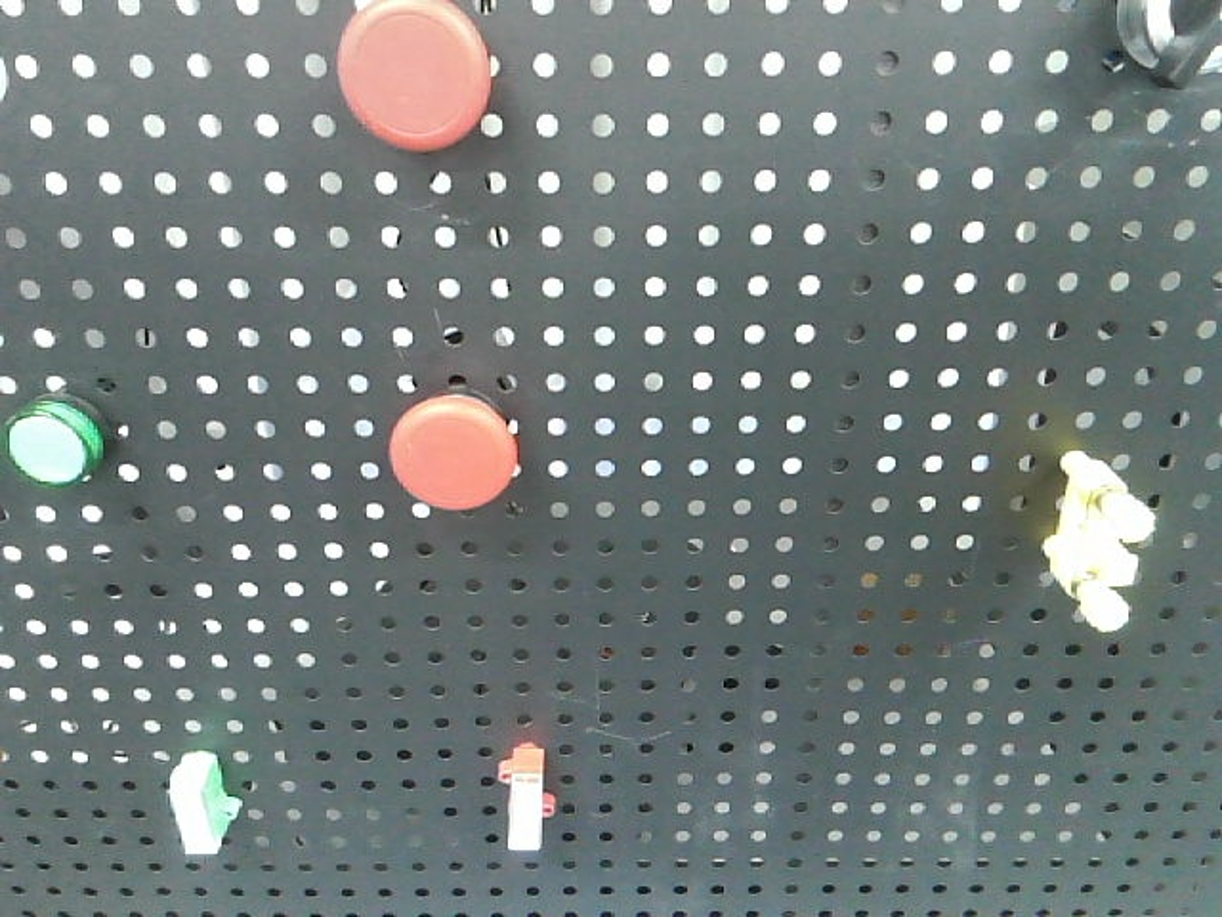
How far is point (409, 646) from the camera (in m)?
0.347
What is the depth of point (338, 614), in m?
0.340
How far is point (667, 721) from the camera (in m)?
0.367
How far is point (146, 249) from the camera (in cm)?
28.3
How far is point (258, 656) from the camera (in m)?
0.350
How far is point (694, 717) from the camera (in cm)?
36.5
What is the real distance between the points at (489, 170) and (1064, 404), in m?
0.199
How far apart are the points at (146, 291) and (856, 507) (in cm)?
24.1
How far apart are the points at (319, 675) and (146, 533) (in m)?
0.081
